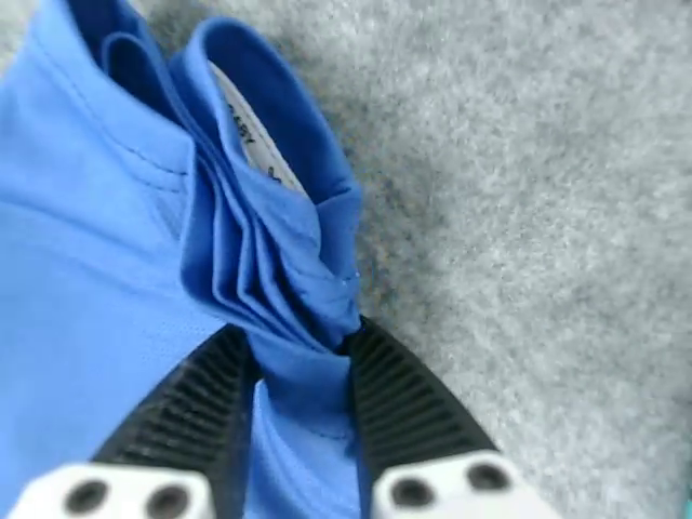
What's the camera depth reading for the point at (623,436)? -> Approximately 142mm
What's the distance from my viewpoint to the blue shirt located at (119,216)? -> Approximately 127mm
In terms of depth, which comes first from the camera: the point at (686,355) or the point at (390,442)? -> The point at (390,442)
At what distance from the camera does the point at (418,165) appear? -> Approximately 128mm
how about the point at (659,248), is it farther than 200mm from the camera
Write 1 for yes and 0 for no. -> 0
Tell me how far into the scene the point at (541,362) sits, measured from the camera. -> Approximately 139mm
